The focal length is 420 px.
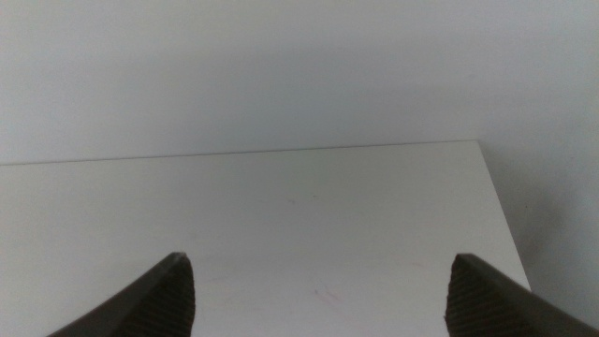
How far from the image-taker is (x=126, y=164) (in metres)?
0.639

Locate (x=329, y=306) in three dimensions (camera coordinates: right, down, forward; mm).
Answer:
(33, 154, 470)

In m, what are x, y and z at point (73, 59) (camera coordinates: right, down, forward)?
(-0.278, -0.133, 0.523)

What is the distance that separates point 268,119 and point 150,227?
0.213 metres

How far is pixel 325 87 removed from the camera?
0.544 metres

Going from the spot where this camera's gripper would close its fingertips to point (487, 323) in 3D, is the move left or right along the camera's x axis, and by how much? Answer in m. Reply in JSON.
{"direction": "right", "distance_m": 0.036}

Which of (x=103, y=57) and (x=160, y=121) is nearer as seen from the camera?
(x=103, y=57)

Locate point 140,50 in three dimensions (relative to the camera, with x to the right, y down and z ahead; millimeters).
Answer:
(-191, -141, 511)

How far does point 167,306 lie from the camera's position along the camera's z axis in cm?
9.7

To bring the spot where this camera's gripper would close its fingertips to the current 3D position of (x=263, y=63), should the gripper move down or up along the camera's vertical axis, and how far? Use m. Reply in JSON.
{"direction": "up", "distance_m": 0.160}

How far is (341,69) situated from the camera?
1.720 feet

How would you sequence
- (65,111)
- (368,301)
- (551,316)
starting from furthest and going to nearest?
(65,111)
(368,301)
(551,316)

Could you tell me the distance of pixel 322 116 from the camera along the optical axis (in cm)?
58.1

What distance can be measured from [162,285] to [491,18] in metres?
0.489

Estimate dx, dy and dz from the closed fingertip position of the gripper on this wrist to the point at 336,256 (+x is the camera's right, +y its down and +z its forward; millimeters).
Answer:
(38, 75, 391)

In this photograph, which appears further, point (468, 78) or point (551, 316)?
point (468, 78)

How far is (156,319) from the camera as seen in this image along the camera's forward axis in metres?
0.091

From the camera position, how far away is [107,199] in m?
0.597

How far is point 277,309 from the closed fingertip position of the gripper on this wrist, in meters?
0.378

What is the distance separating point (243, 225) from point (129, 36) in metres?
0.266

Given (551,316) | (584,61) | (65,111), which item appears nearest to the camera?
(551,316)

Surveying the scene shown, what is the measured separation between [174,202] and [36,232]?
0.610 feet

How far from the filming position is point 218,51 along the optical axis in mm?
510

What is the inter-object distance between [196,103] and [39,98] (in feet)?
0.681

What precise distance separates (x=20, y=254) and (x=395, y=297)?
1.555ft

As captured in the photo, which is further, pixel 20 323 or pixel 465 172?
pixel 465 172

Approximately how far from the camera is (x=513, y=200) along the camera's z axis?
2.350 feet
